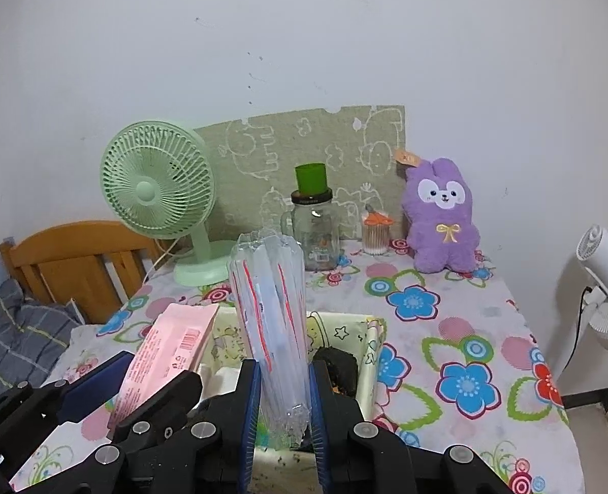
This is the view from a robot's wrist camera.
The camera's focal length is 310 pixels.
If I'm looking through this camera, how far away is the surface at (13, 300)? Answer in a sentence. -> The picture puts the surface at (13, 300) at a depth of 83.9 cm.
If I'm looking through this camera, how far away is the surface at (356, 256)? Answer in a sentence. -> The picture puts the surface at (356, 256) at a depth of 60.8 cm.
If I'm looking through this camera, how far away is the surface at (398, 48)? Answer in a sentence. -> The picture puts the surface at (398, 48) at a depth of 49.9 cm.
